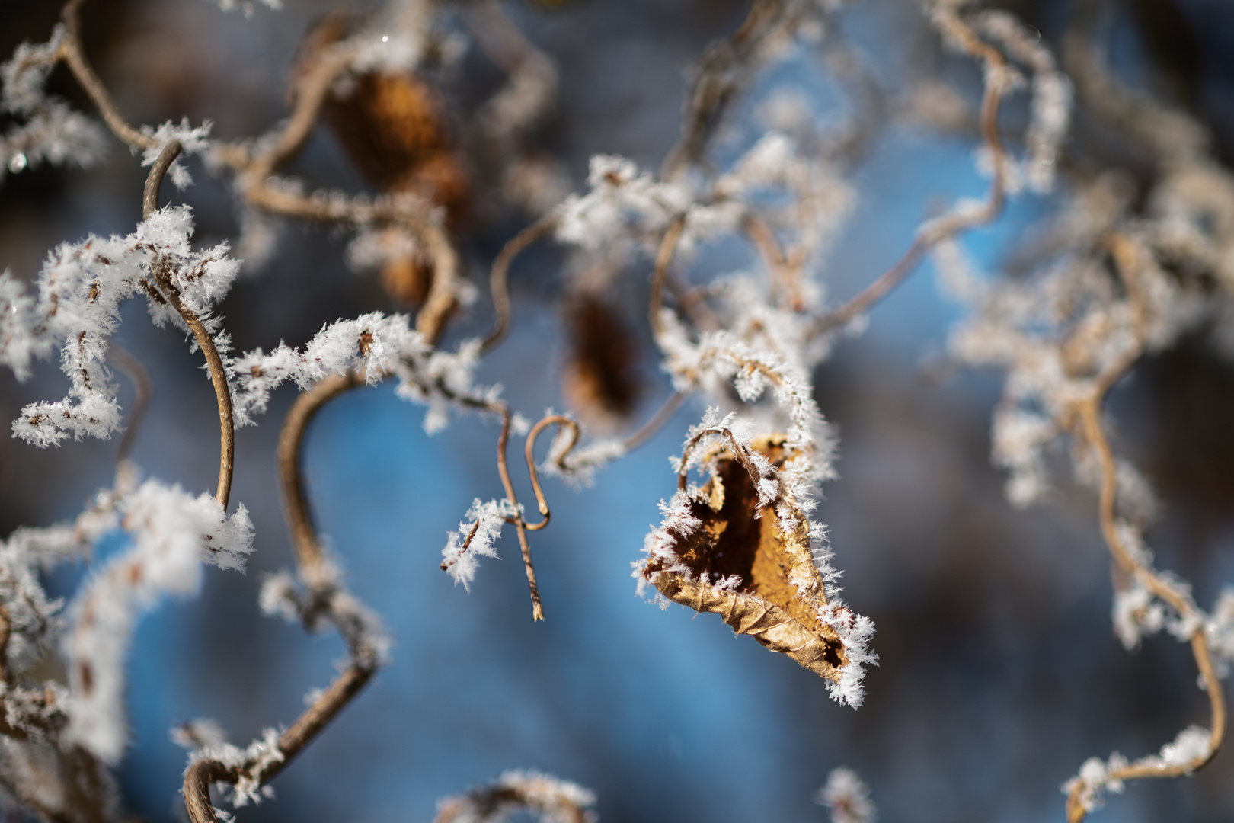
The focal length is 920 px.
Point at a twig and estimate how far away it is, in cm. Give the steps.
Pixel: (194, 328)
Edge pixels: (164, 147), (224, 510)
Apparent size = √((224 − 164)² + (510 − 147)²) = 368 px
Real size ≈ 6.3 cm
Depth = focal length × real size ÷ apparent size = 920 × 6.3 ÷ 368 = 15.8 cm
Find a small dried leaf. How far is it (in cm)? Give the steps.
Pixel: (754, 567)
Edge pixels: (702, 488), (833, 680)
Apparent size = √((833 − 702)² + (680 − 488)²) = 232 px
Real size ≈ 4.3 cm
Depth = focal length × real size ÷ apparent size = 920 × 4.3 ÷ 232 = 17.1 cm
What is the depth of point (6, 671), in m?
0.190
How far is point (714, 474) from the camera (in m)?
0.178
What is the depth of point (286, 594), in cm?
21.5
